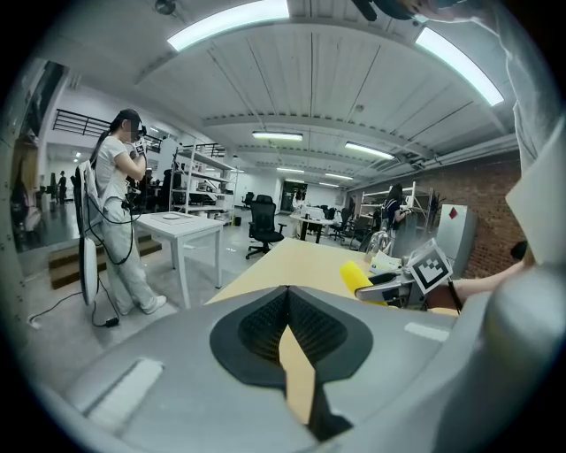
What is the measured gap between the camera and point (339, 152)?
3758mm

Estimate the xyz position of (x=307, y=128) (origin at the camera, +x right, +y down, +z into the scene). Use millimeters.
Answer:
(557, -2236, 2745)

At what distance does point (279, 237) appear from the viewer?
2.24 meters

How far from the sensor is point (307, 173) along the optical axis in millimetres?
4966

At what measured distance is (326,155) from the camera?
13.207 feet

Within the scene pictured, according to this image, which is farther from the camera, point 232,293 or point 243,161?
point 243,161

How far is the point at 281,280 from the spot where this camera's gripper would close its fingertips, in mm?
415

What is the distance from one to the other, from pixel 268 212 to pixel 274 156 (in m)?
3.26

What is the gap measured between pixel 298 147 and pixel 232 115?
7.325 feet

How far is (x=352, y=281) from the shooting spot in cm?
26.3

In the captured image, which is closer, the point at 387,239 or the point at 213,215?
the point at 387,239

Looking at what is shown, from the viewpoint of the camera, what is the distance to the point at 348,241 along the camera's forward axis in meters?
4.29

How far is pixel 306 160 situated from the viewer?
465.5cm

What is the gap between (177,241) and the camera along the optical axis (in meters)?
0.73

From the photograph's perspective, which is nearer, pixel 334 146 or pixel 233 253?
pixel 233 253

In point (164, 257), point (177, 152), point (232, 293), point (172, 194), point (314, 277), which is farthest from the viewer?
point (172, 194)

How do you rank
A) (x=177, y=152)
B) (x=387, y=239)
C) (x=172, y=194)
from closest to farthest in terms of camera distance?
1. (x=387, y=239)
2. (x=177, y=152)
3. (x=172, y=194)

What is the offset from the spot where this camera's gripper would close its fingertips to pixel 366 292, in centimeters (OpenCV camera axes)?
(15.7, 8.5, 11.3)

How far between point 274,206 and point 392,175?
4704mm

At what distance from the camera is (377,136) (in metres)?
2.10

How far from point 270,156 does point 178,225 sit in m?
4.69

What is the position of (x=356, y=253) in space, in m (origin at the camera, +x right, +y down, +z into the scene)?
(0.543, 0.228, 0.904)

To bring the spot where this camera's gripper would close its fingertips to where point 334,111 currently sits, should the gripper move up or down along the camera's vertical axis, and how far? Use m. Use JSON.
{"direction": "up", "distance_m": 2.113}

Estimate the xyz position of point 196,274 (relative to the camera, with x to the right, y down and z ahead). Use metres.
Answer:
(-1.153, 0.688, 1.515)

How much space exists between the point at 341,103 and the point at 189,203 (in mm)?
4148

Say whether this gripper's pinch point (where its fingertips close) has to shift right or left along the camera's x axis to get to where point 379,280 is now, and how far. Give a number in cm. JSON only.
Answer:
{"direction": "right", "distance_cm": 22.2}

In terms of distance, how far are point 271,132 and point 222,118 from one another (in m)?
1.27
